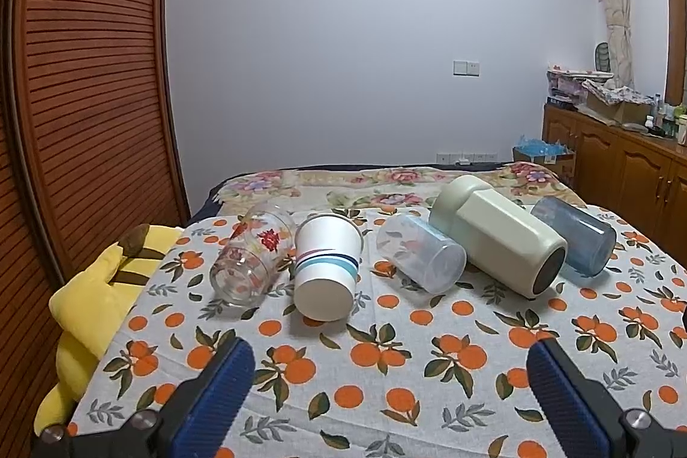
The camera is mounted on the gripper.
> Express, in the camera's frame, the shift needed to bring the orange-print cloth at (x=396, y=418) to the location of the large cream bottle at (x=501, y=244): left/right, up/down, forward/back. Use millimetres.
Right 100 mm, up 117 mm, forward 108 mm.
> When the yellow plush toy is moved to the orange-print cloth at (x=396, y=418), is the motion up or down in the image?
Down.
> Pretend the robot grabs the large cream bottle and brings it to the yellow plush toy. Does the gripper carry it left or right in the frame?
Left.
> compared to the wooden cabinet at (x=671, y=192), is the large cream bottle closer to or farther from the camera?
Closer.
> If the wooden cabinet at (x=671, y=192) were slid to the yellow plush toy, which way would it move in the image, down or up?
Down.
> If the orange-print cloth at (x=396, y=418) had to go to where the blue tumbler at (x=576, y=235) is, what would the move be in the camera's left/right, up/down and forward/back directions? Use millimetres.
Right 204 mm, up 126 mm, forward 148 mm.
